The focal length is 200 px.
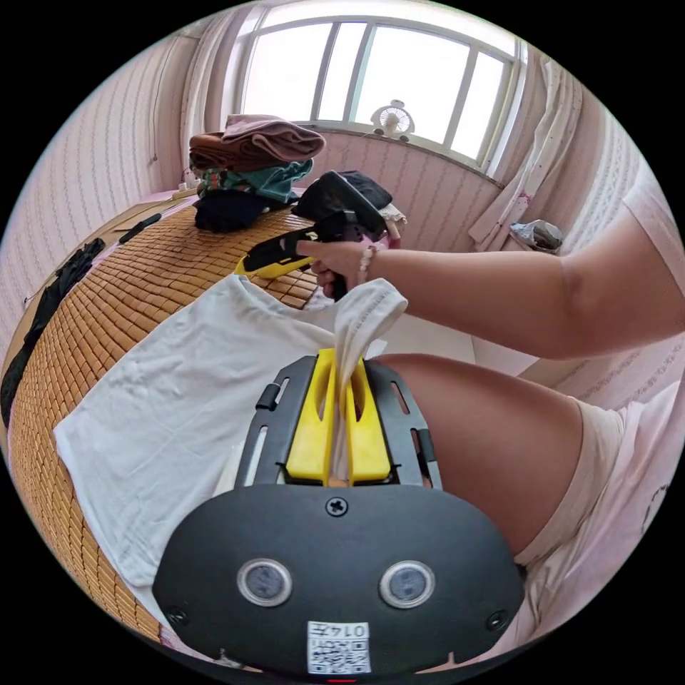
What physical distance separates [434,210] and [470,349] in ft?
3.638

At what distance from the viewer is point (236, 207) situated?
1.527 ft

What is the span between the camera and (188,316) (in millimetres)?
281

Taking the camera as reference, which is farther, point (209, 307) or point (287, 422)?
point (209, 307)

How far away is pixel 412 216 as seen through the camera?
134.7 cm

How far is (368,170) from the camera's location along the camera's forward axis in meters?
1.142

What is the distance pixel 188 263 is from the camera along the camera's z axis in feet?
1.259

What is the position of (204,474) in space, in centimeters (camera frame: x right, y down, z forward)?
(-15.8, 14.1, 16.7)

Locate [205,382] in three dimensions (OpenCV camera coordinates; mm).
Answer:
(-187, 44, 229)

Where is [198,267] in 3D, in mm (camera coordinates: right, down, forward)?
(-343, -190, 375)

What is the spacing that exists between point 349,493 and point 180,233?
2.761 feet

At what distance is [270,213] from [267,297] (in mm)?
520

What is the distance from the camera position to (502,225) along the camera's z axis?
961 millimetres

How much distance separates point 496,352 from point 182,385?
4.797 ft

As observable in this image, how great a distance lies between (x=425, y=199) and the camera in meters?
1.210

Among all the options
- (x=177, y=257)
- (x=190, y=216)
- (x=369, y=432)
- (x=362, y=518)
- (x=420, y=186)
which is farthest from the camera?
(x=420, y=186)

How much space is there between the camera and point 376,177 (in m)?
1.175

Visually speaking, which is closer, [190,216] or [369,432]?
[369,432]

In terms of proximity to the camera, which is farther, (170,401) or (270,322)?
(270,322)

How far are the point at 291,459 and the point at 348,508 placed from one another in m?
0.027

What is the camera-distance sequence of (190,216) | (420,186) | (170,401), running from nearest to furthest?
(170,401) < (190,216) < (420,186)

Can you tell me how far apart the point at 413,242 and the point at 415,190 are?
0.446 meters

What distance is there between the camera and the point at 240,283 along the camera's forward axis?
31.4 cm
